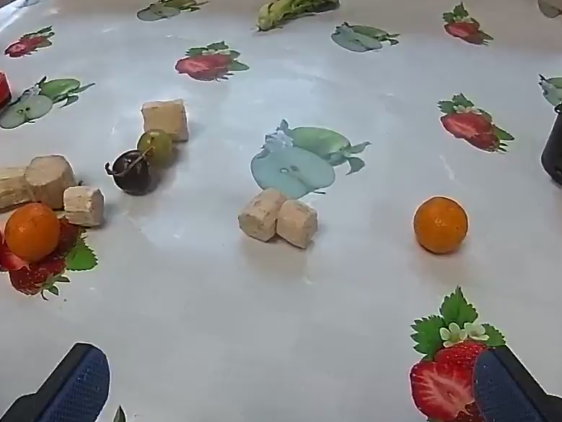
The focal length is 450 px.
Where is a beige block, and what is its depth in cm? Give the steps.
Location: (259, 216)
Edges: (252, 237), (268, 189)
Apparent span = √((268 - 252)² + (237 - 189)²) = 51 px
True span ≈ 3.1 cm
Depth = focal length · true span / apparent span = 450 · 3.1 / 51 = 27.4 cm
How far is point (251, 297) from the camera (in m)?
0.244
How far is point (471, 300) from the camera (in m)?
0.250
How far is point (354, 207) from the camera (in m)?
0.299
